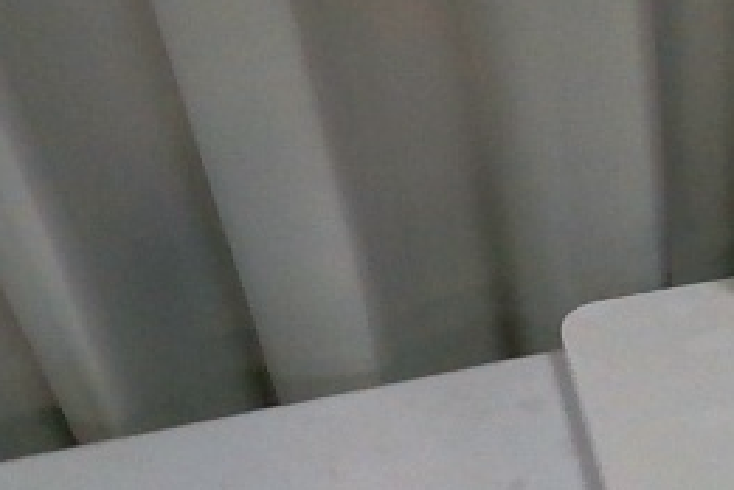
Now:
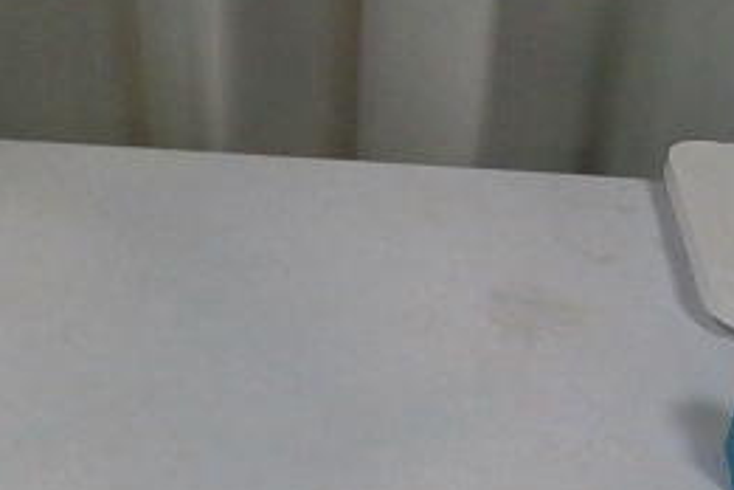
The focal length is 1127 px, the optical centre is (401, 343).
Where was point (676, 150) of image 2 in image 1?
[569, 323]
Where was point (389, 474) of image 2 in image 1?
out of view
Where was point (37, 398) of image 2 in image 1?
out of view
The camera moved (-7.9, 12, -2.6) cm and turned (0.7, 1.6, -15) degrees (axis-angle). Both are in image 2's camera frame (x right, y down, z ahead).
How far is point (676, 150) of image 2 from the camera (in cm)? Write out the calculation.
In image 1: (569, 323)
Lens distortion: small
With the camera's turn undone = (569, 323) rotated by (-0.7, -1.6, 15) degrees = (535, 377)
Disparity in y = 377 - 150 = 227 px
Pixels from centre = 377 - 343 = 34 px
Depth = (focal length * move down - pixels from centre * move ahead) / disparity = (1127 * 12 - 34 * (-2.6)) / 227 = (13524 - (-88.4)) / 227 = 13612.4 / 227 = 60.0 cm
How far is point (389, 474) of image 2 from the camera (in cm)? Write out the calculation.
In image 1: out of view, so can't triangulate
Estimated depth ≈ 40.0 cm
